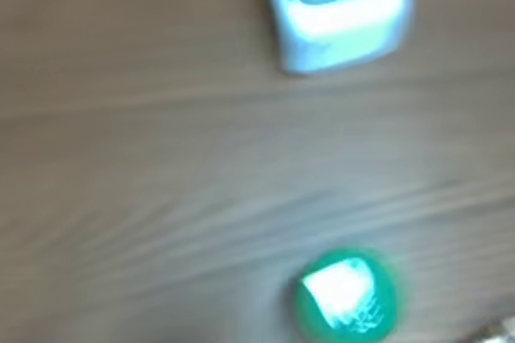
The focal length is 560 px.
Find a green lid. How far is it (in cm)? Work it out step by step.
Position in the image: (345, 296)
Edge pixels: (295, 299), (398, 299)
Size in pixels = 398 − 295 = 103 px
Actual size ≈ 6.6 cm
Distance = focal length × actual size / size in pixels = 560 × 6.6 / 103 = 35.9 cm
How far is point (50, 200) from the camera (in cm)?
46.0
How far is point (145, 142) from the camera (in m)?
0.469
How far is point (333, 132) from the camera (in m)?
0.466
